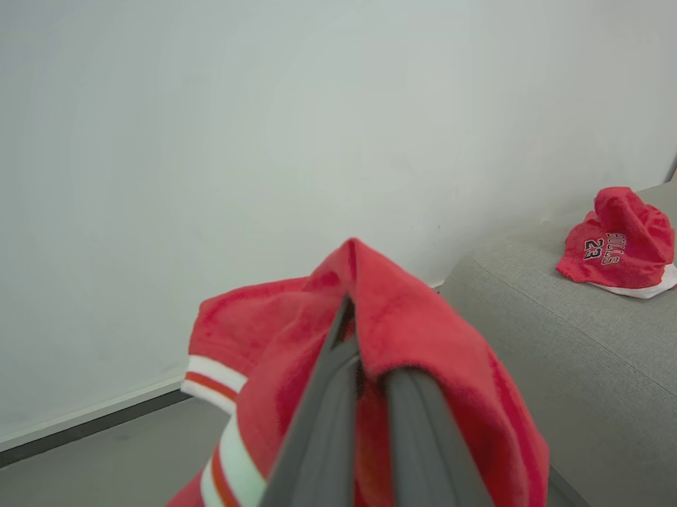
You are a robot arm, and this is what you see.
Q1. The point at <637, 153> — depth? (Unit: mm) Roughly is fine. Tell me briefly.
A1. Approximately 1139 millimeters.

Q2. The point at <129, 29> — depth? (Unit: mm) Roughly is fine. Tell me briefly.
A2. Approximately 471 millimeters.

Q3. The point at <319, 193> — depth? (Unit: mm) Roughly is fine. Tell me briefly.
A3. Approximately 692 millimeters.

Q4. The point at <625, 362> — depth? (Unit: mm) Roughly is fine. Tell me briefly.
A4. Approximately 401 millimeters.

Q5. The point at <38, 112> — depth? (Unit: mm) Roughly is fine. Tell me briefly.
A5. Approximately 468 millimeters.

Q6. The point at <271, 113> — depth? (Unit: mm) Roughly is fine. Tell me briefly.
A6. Approximately 591 millimeters.

